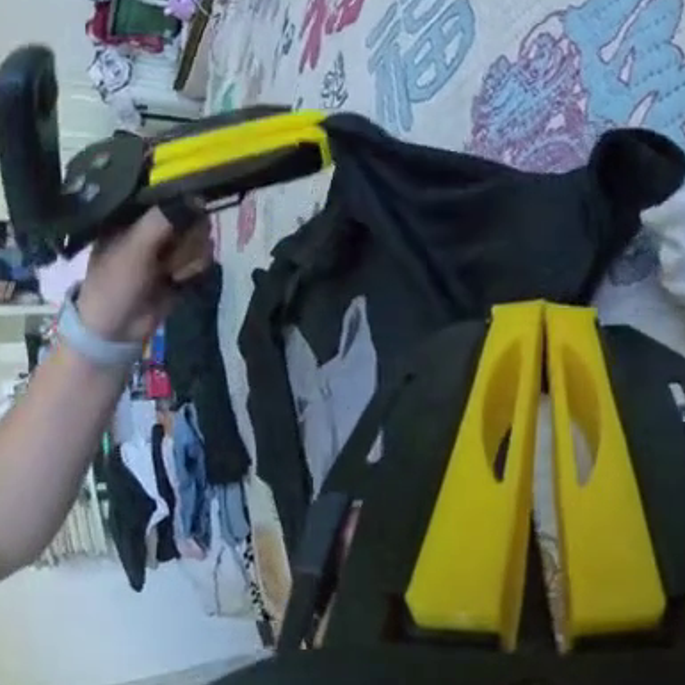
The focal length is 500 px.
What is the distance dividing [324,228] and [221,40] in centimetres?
112.0

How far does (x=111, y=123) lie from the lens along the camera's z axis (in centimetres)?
214.2

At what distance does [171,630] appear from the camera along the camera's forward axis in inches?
113.62

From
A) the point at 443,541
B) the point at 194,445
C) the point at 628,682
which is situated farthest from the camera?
the point at 194,445

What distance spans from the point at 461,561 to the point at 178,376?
1041 mm

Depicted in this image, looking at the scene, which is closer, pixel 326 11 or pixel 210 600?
pixel 326 11

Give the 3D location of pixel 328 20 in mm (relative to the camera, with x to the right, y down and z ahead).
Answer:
(-43, -362, 521)

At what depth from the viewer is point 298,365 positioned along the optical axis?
579mm

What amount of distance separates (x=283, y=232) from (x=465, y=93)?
13.94 inches

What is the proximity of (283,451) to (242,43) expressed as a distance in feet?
2.852

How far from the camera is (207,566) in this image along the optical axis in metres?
0.986

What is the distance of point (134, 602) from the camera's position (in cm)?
281.3

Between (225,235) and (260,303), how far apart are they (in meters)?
0.402

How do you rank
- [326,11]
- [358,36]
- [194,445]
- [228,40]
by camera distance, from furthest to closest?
[228,40]
[194,445]
[326,11]
[358,36]

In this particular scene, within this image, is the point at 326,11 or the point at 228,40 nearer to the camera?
the point at 326,11

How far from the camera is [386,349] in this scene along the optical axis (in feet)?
1.288

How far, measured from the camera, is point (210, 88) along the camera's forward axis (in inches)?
53.04

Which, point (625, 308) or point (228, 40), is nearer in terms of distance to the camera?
point (625, 308)

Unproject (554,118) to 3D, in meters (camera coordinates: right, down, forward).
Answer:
(0.104, -0.120, 0.230)

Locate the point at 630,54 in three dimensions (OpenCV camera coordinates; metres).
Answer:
(0.126, -0.141, 0.186)

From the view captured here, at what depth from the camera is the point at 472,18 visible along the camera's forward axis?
0.956ft

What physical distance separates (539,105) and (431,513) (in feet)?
0.801

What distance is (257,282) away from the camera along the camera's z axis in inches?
25.31
